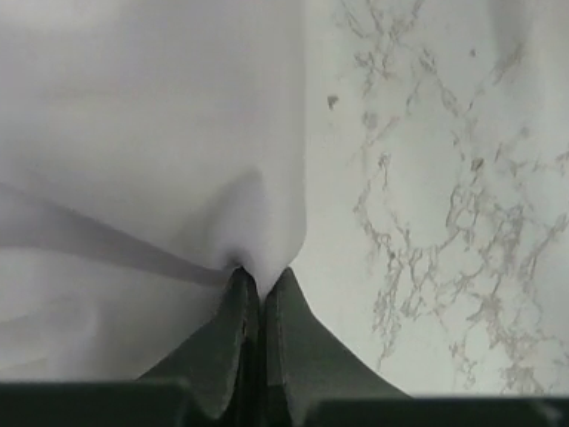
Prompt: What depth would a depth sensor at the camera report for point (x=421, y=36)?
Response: Approximately 0.410 m.

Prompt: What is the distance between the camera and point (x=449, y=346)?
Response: Approximately 0.450 m.

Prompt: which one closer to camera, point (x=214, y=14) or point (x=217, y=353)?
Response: Point (x=217, y=353).

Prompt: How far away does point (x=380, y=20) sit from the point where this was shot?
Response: Approximately 0.398 m.

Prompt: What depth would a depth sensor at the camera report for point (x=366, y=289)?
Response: Approximately 0.419 m.

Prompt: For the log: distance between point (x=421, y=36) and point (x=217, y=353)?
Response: Approximately 0.368 m.

